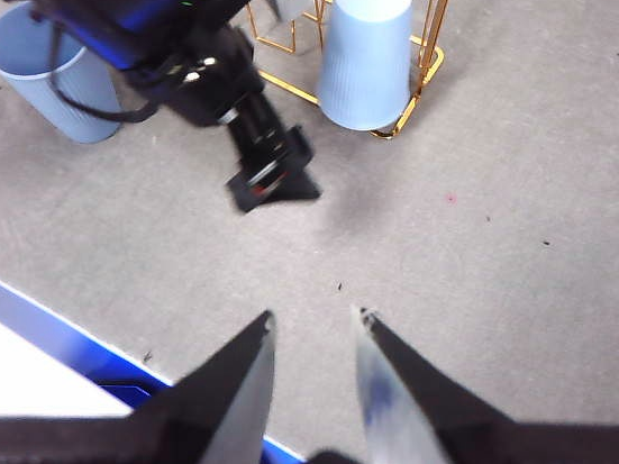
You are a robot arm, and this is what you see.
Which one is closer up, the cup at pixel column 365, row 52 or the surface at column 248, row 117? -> surface at column 248, row 117
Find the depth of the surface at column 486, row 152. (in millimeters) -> 477
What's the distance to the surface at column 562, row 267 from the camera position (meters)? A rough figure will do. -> 0.43
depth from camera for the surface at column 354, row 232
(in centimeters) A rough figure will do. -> 45
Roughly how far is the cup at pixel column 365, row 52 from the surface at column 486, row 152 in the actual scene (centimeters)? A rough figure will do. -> 17
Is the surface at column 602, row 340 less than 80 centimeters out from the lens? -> yep
